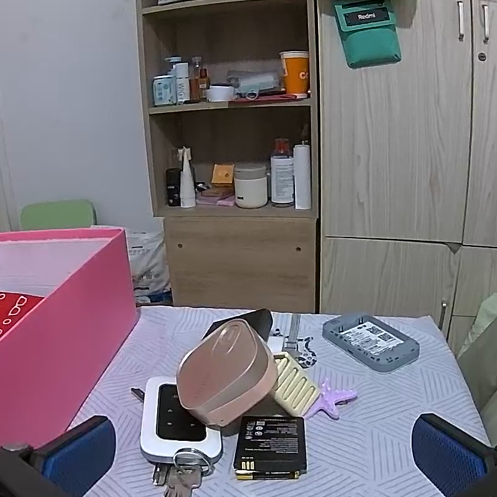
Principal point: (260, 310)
Give three numbers, x, y, z, in meters: the position of the purple starfish clip relative to the camera, with axes x right, y down, z forward. -> (0.056, 0.064, 0.345)
Write the position of the black battery relative to the camera as x, y, z, in meters, using the axes x right, y down, z forward. -> (0.010, 0.089, 0.305)
